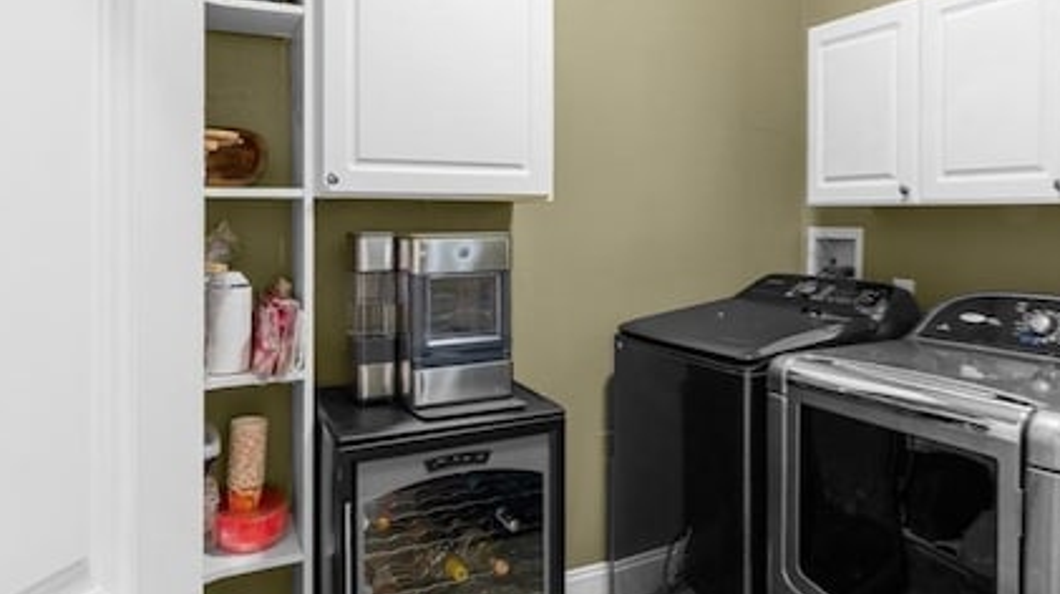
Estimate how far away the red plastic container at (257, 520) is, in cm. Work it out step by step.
Opposite edges: (214, 521), (289, 521)
Actual span ~ 18.5 cm
Apparent span = 289 - 214 = 75 px
Focal length ~ 770 px
Depth = focal length * actual span / apparent span = 770 * 18.5 / 75 = 189.9 cm
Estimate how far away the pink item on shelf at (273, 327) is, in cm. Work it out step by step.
Opposite edges: (281, 277), (273, 378)
Actual span ~ 24.7 cm
Apparent span = sqrt((281 - 273)**2 + (378 - 277)**2) = 101 px
Depth = focal length * actual span / apparent span = 770 * 24.7 / 101 = 188.3 cm
